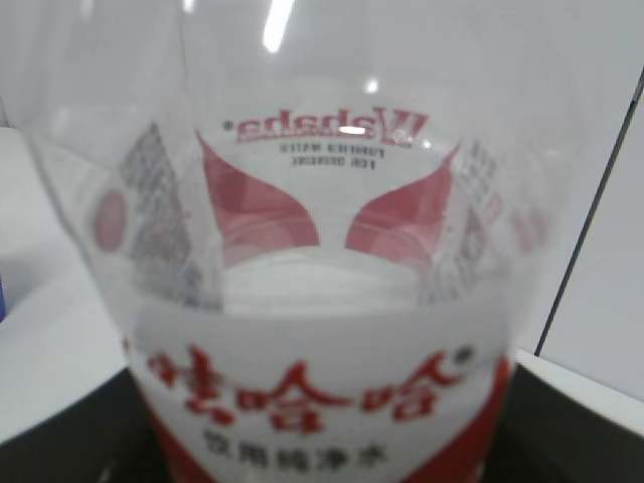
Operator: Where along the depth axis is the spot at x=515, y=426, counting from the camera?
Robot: about 2.7 inches
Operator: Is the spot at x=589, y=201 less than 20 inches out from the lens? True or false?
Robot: true
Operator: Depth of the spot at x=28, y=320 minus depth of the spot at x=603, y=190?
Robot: about 3.7 inches
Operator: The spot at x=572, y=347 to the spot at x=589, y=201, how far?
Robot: about 4.8 inches
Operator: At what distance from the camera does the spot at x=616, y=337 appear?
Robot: about 14.3 inches
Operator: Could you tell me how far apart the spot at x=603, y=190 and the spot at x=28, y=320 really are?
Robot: about 17.9 inches
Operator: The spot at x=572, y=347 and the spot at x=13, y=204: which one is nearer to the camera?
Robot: the spot at x=572, y=347
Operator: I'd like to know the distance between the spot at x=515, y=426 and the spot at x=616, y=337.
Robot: about 13.9 inches
